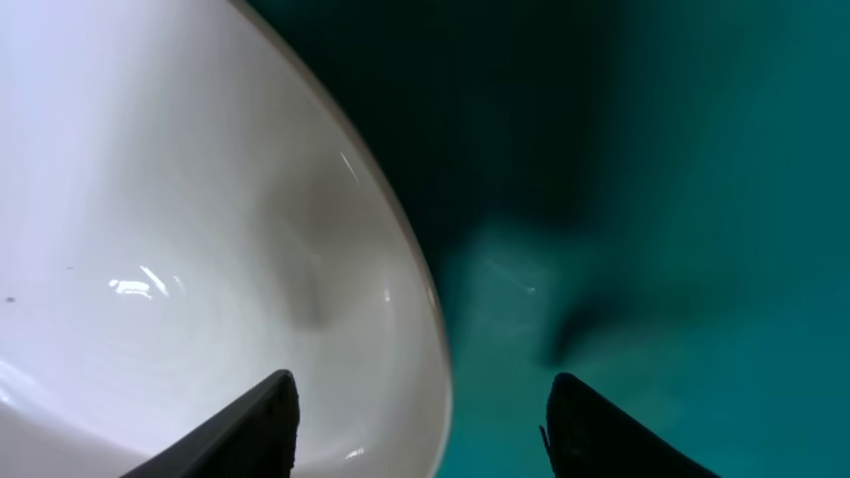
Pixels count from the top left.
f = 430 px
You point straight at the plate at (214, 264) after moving 54 millimetres to the left and 18 millimetres up.
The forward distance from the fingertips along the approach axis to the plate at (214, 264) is 27 millimetres.
